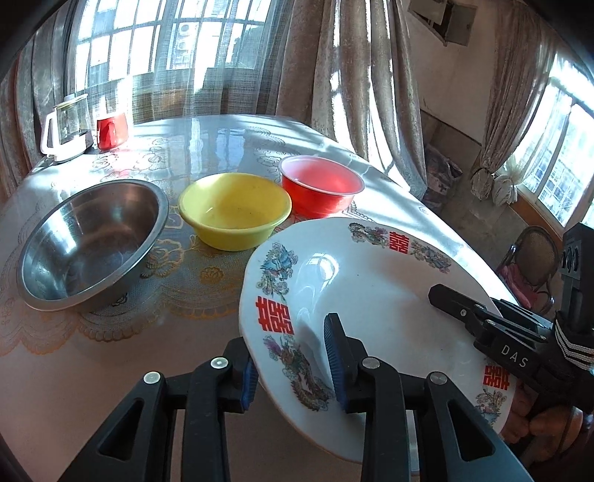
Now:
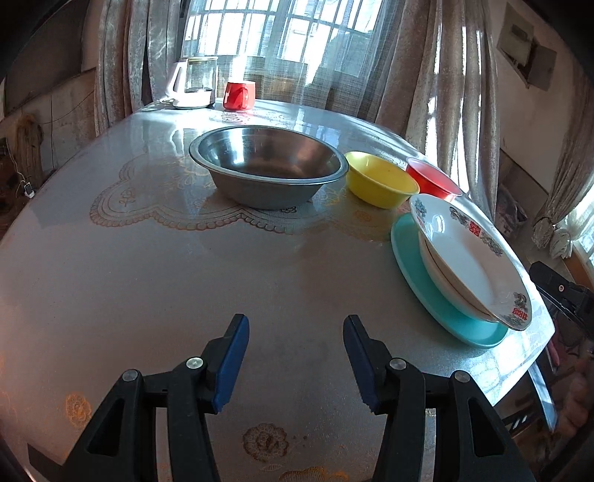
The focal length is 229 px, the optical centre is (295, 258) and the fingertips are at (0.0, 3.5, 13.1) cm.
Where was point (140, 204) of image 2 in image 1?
[13, 323]
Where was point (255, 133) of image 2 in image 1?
[72, 207]
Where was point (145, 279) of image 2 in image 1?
out of view
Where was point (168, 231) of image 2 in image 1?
[32, 357]
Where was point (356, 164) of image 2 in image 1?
[201, 198]
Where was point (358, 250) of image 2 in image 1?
[195, 343]
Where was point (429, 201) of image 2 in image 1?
[300, 235]
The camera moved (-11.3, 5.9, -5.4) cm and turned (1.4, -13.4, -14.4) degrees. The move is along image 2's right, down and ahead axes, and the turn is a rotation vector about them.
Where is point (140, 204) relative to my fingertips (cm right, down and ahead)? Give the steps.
Same point in image 1: (13, 323)
Lens distortion: too large to triangulate
Depth by eye ≈ 20.4 cm
Right of the camera ≈ -17.0 cm
Down from the camera ≈ -6.0 cm
Offset = (right, down, depth) - fingertips = (-17.0, -6.0, 20.4) - (0.0, 3.5, 13.1) = (-17.0, -9.5, 7.3) cm
Between the fingers? no
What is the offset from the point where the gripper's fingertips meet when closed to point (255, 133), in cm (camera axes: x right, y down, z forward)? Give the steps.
Same point in image 1: (72, 207)
Lens distortion: too large to triangulate
Depth by eye ≈ 26.7 cm
Right of the camera ≈ -5.3 cm
Down from the camera ≈ -16.7 cm
Offset = (right, down, depth) - fingertips = (-5.3, -16.7, 26.7) - (0.0, 3.5, 13.1) = (-5.3, -20.2, 13.6) cm
Between the fingers? no
